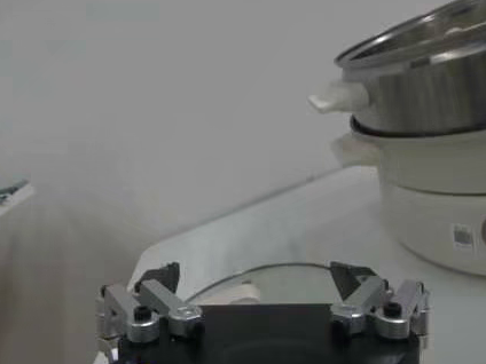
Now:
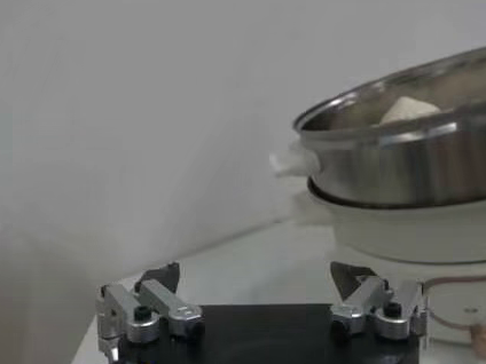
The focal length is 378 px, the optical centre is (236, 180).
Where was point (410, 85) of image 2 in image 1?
[463, 17]
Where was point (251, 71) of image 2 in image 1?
[280, 22]
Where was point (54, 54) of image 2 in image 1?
[77, 14]
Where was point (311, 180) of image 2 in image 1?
[355, 120]
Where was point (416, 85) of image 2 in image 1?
[469, 16]
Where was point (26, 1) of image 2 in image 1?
out of view
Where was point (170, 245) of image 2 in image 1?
[201, 208]
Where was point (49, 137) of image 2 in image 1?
[77, 102]
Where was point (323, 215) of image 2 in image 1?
[369, 153]
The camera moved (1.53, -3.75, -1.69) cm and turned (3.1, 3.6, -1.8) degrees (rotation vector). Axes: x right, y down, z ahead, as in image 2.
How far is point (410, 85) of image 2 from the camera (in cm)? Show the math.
Same point in image 1: (463, 17)
Lens distortion: small
Corrected for the turn = (463, 17) rotated by (-3.1, -3.6, 1.8) degrees = (432, 52)
Shift in y = 52 - 85 = -33 px
Pixels from centre = 52 - 180 = -128 px
Depth = (focal length * move down - pixels from centre * move ahead) / shift = (378 * (-3.75) - (-128) * (-1.69)) / (-33) = (-1417.5 - 216.32) / (-33) = -1633.82 / (-33) = 49.5 cm
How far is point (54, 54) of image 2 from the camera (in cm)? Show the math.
Same point in image 1: (77, 14)
Lens distortion: small
Corrected for the turn = (77, 14) rotated by (-3.1, -3.6, 1.8) degrees = (57, 28)
Shift in y = 28 - 54 = -26 px
Pixels from centre = 28 - 180 = -152 px
Depth = (focal length * move down - pixels from centre * move ahead) / shift = (378 * (-3.75) - (-152) * (-1.69)) / (-26) = (-1417.5 - 256.88) / (-26) = -1674.38 / (-26) = 64.4 cm
